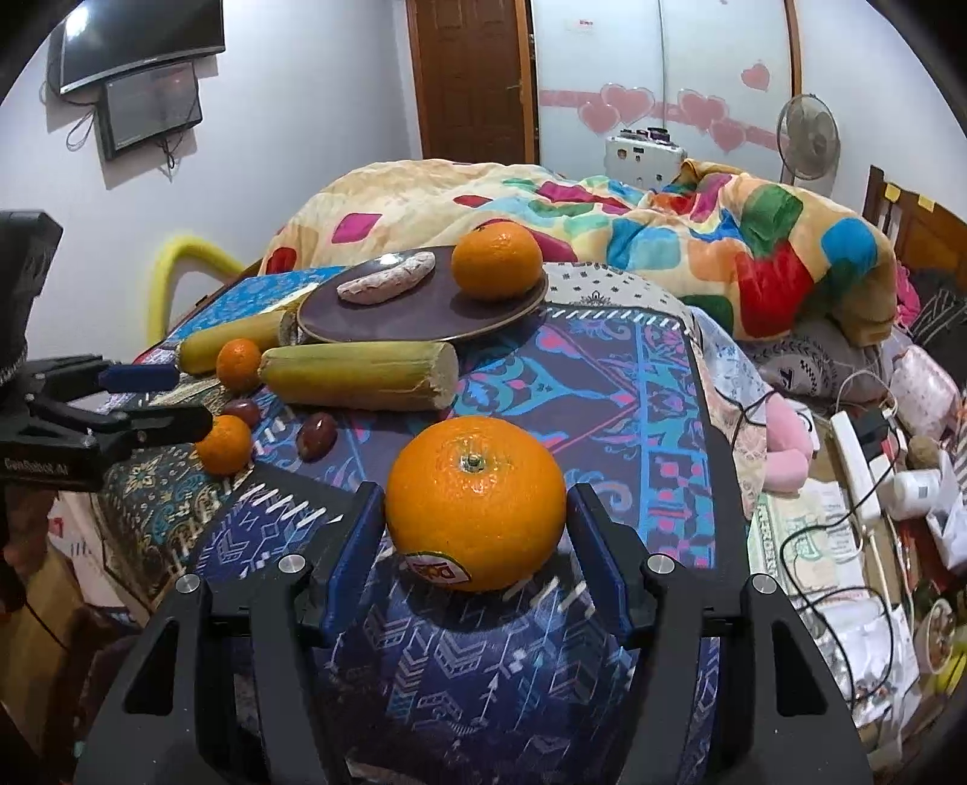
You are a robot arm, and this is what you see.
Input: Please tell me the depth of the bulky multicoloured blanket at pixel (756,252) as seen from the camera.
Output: About 44.9 centimetres
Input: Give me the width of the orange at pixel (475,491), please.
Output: About 5.3 centimetres
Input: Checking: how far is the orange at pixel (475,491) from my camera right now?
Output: About 9.8 centimetres
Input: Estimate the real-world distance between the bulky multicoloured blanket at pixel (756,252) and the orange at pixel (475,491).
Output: About 64.6 centimetres
